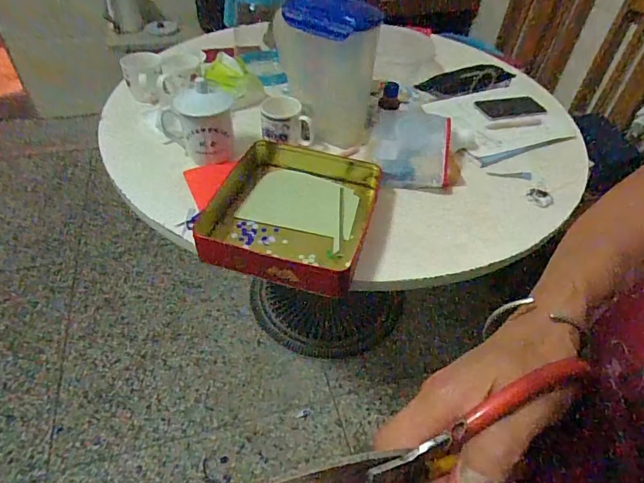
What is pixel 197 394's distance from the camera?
1231mm

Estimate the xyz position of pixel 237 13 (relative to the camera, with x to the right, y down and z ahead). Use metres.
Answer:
(-0.211, -0.570, 1.068)

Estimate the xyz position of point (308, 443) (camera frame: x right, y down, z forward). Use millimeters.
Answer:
(-36, 544, 1152)

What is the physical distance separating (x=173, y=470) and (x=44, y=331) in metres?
0.632

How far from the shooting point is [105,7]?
1812mm

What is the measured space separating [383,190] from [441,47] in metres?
0.631

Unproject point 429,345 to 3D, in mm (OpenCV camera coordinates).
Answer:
(330, 320, 1320)

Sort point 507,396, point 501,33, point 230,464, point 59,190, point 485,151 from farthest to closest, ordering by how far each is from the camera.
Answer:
point 59,190 → point 501,33 → point 230,464 → point 485,151 → point 507,396

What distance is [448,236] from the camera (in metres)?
0.721

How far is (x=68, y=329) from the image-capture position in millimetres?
1356

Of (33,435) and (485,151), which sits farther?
(33,435)

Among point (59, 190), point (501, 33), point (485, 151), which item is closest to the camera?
point (485, 151)

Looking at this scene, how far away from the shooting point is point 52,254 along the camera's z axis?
61.74 inches

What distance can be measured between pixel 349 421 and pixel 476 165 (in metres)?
0.781

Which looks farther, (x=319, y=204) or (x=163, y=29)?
(x=163, y=29)

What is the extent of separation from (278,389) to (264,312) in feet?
0.826

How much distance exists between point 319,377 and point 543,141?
878mm

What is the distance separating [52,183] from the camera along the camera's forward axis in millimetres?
1843

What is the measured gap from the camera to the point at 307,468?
112.0 centimetres

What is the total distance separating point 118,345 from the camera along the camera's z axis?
1.329 metres

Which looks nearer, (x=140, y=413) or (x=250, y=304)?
(x=140, y=413)

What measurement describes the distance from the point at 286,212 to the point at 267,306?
0.737 metres

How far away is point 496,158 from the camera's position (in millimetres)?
856
